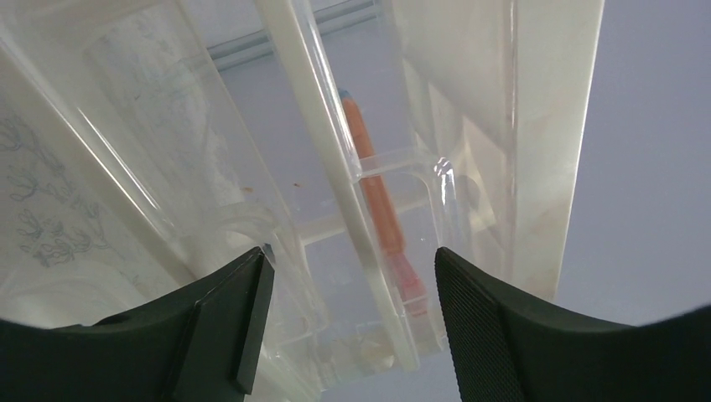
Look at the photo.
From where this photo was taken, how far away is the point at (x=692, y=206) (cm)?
The estimated depth of the point at (x=692, y=206) from the camera is 53.3 centimeters.
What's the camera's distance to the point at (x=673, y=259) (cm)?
From the viewpoint of this photo, the point at (x=673, y=259) is 53.2 centimeters away.
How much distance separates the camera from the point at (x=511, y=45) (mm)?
The z-distance from the camera to the point at (x=511, y=45) is 108 millimeters.
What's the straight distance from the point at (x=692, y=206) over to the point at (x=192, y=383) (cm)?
As the crow flies, the point at (x=692, y=206) to the point at (x=192, y=383) is 70.6 centimeters.
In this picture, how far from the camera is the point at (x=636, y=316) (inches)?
Seen from the camera, the point at (x=636, y=316) lies at a depth of 20.9 inches.
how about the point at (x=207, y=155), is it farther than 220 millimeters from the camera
Yes.
